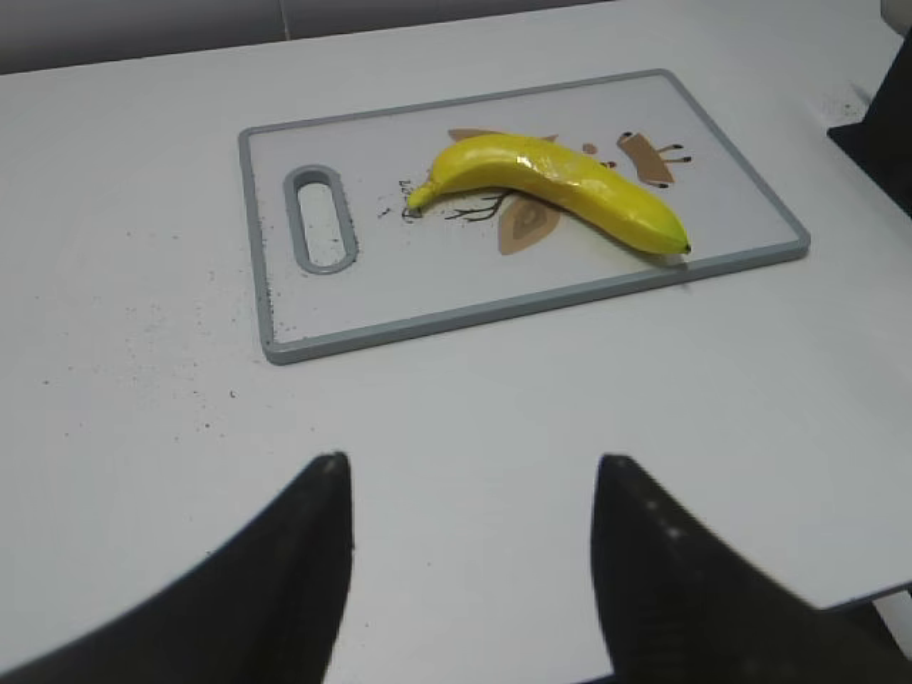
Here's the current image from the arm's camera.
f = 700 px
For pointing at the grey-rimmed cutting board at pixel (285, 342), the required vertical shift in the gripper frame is down.
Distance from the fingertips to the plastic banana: 37.3 centimetres.
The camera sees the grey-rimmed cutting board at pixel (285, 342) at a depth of 42.3 centimetres.
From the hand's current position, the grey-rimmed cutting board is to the left.
